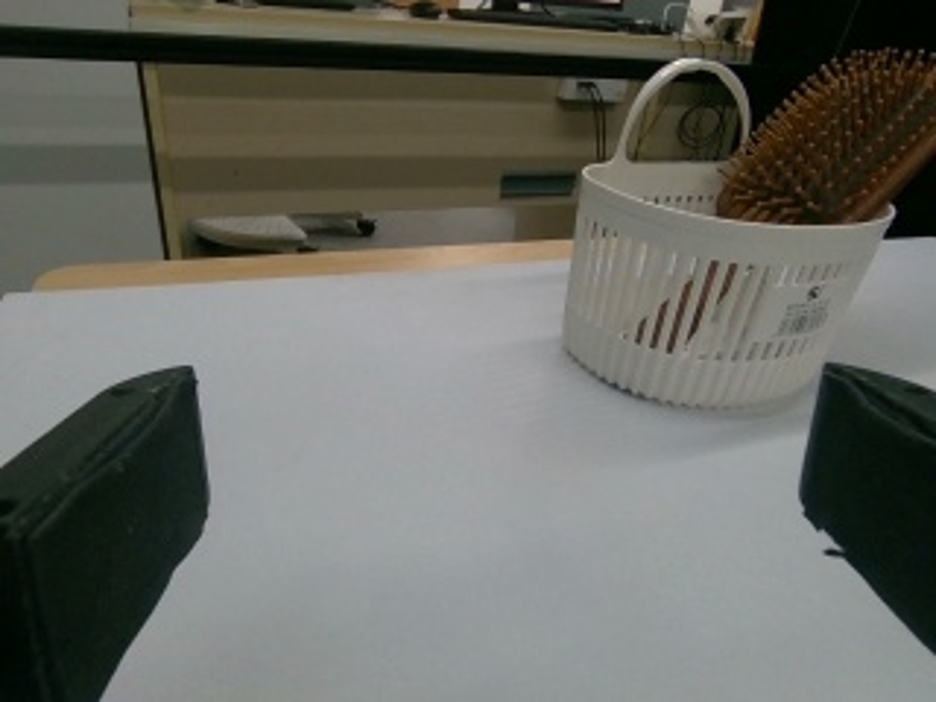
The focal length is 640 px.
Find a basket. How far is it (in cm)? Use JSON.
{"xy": [709, 296], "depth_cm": 29.1}
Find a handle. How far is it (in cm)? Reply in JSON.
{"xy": [680, 65], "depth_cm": 33.7}
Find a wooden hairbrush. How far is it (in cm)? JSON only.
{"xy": [870, 118], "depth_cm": 32.8}
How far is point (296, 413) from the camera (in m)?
0.301
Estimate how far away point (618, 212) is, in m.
0.299
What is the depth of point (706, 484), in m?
0.276
